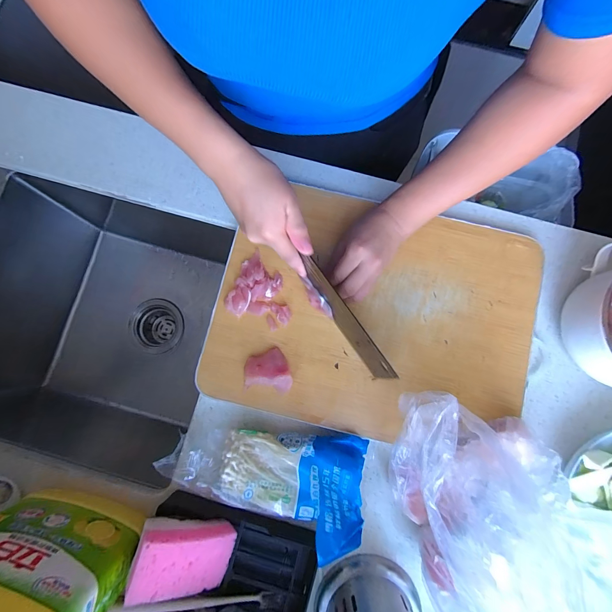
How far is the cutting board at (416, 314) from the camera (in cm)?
38.8
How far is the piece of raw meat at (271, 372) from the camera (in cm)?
37.3
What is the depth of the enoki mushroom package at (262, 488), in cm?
34.1
